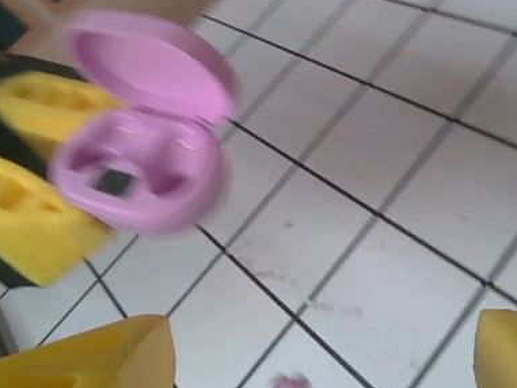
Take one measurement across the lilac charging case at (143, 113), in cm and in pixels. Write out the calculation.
Real size ~ 6.1 cm
Edges: (130, 229), (155, 17)
Size in pixels = sqrt((155 - 130)**2 + (229 - 17)**2) = 213 px
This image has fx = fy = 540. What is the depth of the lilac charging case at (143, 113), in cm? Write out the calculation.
Depth = focal length * real size / size in pixels = 540 * 6.1 / 213 = 15.5 cm
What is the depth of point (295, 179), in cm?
47.6
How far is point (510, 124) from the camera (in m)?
0.412
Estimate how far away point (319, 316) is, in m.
0.390
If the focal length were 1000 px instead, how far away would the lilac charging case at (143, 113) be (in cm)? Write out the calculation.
Depth = focal length * real size / size in pixels = 1000 * 6.1 / 213 = 28.6 cm
